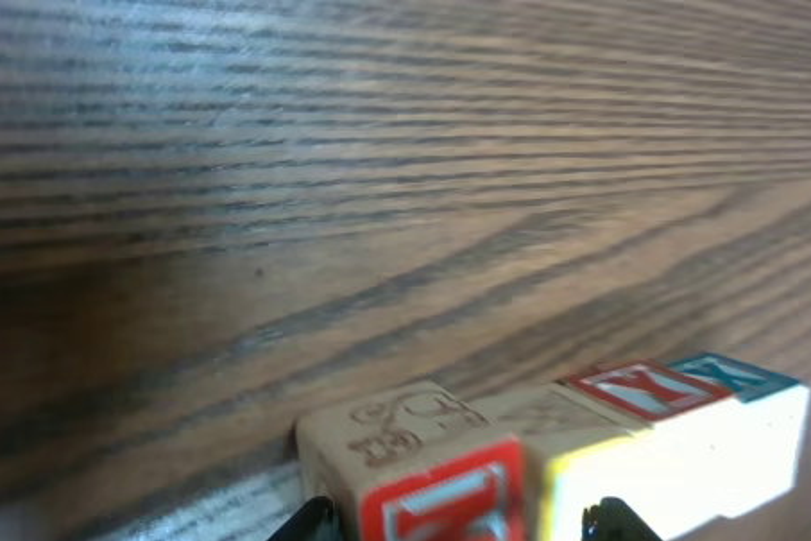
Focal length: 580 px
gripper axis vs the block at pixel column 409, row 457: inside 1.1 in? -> yes
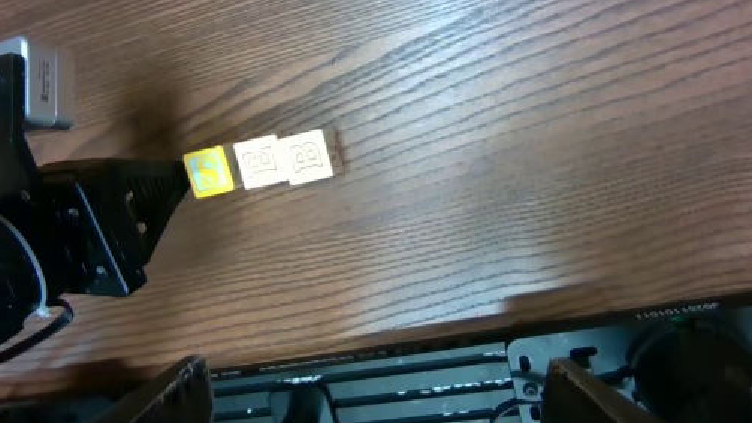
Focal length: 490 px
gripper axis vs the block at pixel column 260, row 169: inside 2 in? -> no
